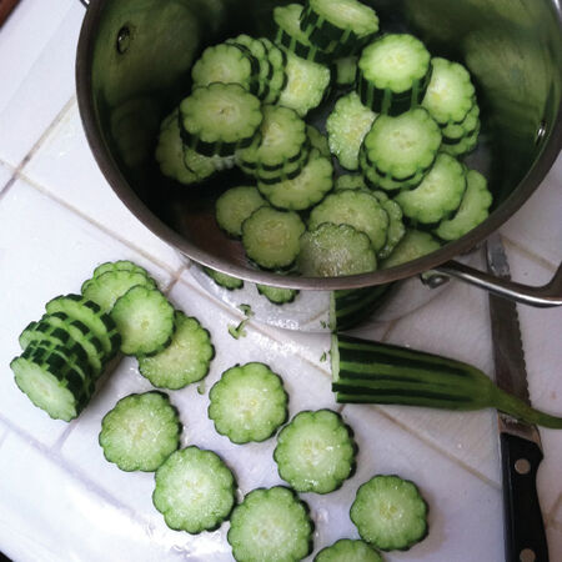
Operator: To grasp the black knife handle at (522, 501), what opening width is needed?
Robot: 0.7 in
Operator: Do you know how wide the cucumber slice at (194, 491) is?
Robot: 1.8 in
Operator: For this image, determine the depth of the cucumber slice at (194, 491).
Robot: 24.4 in
